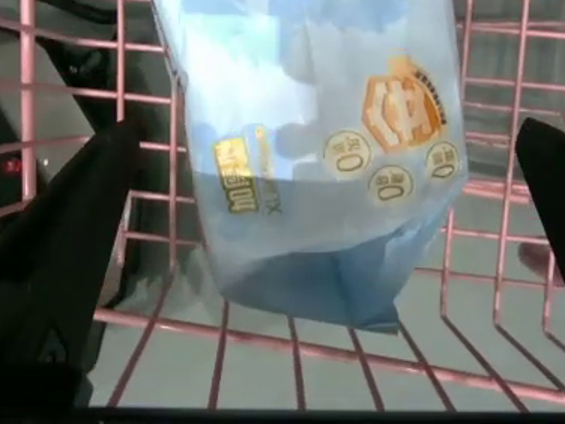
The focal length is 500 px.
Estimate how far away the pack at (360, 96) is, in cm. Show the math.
Real size ≈ 6.9 cm
Opposite edges: (185, 115), (460, 86)
Size in the image = sqrt((460 - 185)^2 + (115 - 86)^2) = 277 px
Depth = focal length * real size / size in the image = 500 * 6.9 / 277 = 12.5 cm
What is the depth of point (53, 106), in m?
0.678
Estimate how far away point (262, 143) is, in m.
0.117
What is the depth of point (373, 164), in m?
0.117
